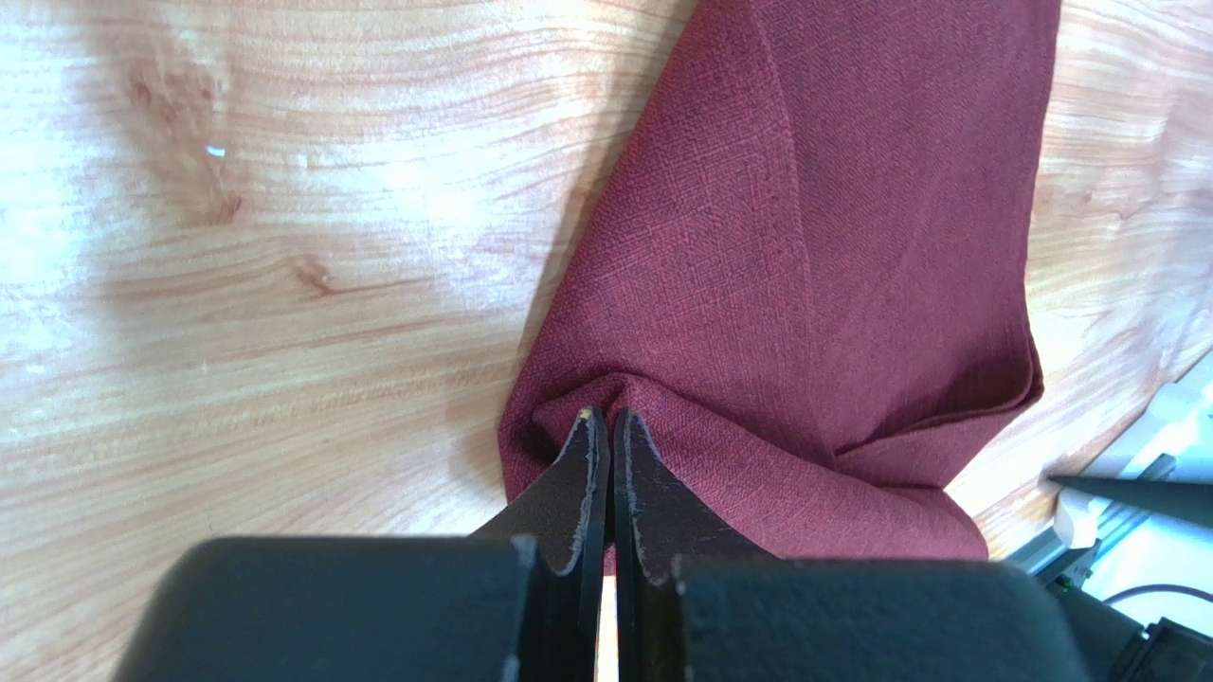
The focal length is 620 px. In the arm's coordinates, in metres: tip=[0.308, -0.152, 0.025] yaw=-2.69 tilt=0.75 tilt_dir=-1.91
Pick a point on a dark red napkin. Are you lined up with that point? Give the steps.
Dark red napkin: at (789, 311)
Where the gripper would land if lowered vertically: (584, 404)
Offset right in the image: about 0.072 m
Offset up in the image: about 0.014 m
Image right, in the arm's axes = (cos(yaw), sin(yaw)) = (cos(-2.69), sin(-2.69)) = (-0.900, -0.436)
Image up, in the arm's axes = (-sin(yaw), cos(yaw)) = (0.436, -0.900)
Move = offset right * image right + offset up * image up = 0.072 * (-0.900, -0.436) + 0.014 * (0.436, -0.900) = (-0.059, -0.044) m
Target = tip + move = (0.308, -0.152) + (-0.059, -0.044) = (0.249, -0.196) m
Distance to move = sqrt((-0.059)^2 + (-0.044)^2) = 0.074 m
Lined up (within 0.02 m)? 0.074 >= 0.02, so no
